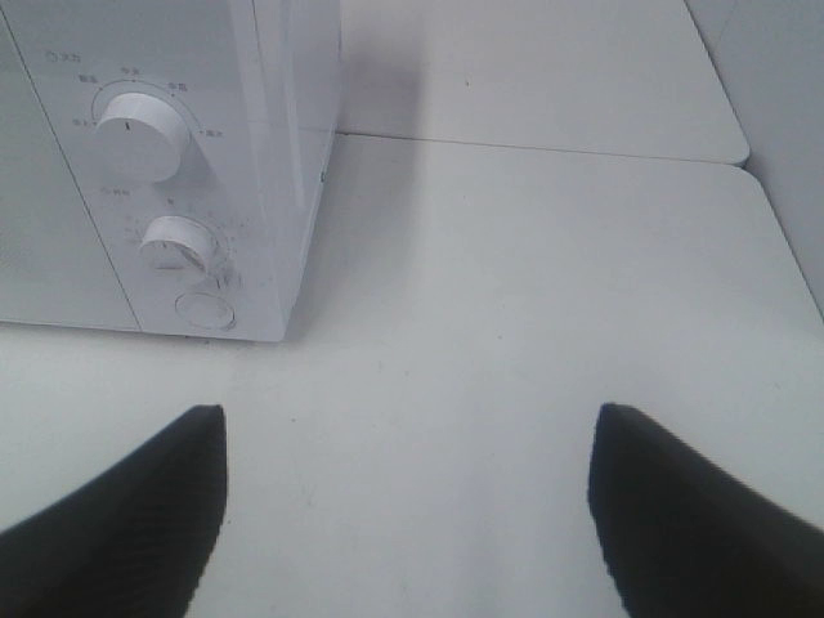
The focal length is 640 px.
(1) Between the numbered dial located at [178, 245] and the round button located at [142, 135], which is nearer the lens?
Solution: That's the round button.
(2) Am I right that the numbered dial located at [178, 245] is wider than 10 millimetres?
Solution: yes
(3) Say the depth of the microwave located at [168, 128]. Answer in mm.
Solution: Maybe 280 millimetres.
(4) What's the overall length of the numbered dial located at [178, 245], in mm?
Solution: 44 millimetres, roughly.
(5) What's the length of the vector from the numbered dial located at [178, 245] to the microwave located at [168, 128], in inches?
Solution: Straight line: 2.8 inches.
